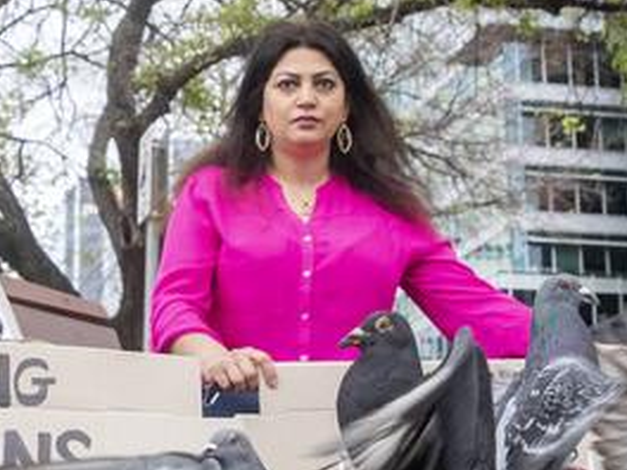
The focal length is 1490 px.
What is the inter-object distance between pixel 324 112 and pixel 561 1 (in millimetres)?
6208

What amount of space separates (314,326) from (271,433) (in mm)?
720

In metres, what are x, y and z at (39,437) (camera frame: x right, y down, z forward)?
(-0.52, 0.39, 2.81)

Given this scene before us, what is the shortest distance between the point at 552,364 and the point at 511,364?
1.04m

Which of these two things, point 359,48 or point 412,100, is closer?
point 359,48

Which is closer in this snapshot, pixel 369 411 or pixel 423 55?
pixel 369 411

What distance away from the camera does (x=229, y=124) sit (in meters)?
4.13

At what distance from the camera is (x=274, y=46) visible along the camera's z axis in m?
4.00

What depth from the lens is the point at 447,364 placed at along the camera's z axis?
6.80 ft

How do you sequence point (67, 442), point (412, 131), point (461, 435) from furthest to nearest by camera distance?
point (412, 131)
point (67, 442)
point (461, 435)

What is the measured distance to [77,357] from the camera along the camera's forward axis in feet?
9.61

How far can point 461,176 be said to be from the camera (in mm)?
11519

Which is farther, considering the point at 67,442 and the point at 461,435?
the point at 67,442

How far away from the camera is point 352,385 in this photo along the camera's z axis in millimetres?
2244

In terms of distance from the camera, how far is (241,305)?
3.80 m

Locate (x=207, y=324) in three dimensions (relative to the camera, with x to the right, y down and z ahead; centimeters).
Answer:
(-27, 23, 376)

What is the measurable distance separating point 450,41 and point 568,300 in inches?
344

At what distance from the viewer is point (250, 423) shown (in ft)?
9.94

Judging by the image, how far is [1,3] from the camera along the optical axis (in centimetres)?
992

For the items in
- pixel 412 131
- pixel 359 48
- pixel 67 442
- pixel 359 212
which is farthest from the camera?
pixel 412 131

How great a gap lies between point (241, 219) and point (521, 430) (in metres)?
1.71

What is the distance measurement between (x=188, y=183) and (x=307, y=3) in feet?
17.5

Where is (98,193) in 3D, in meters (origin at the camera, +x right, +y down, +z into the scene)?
(-1.52, -0.29, 10.48)
